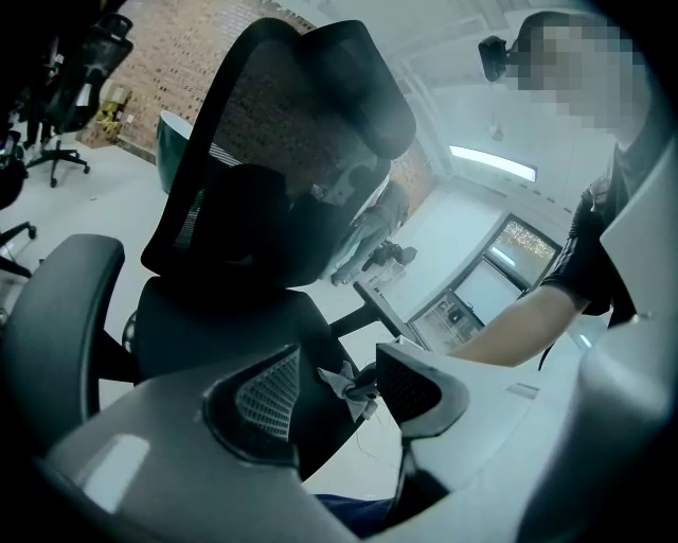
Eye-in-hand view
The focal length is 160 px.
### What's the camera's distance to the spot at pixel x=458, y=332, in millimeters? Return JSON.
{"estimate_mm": 2059}

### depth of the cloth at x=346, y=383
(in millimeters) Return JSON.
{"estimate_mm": 338}

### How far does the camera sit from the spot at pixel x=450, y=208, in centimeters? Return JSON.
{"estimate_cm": 231.7}

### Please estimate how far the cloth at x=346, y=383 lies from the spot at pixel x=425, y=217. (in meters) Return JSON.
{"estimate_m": 3.008}

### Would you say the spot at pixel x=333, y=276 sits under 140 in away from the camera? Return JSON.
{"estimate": true}

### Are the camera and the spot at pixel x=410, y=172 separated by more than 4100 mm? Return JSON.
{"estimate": false}

